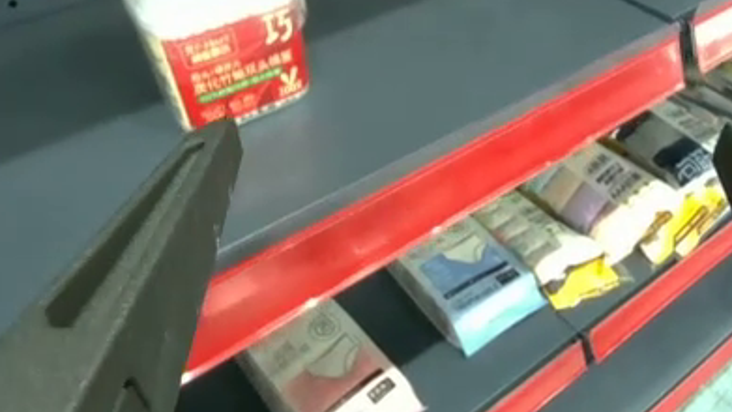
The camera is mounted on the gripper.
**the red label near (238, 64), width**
75mm.

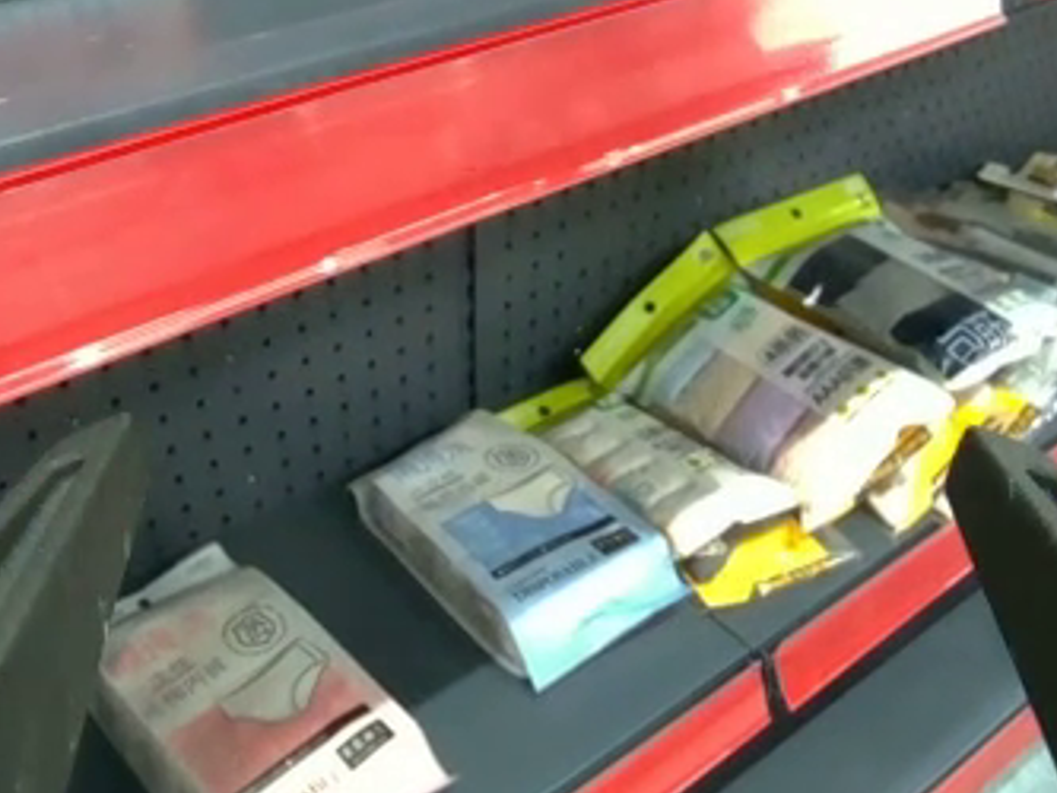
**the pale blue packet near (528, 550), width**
128mm.

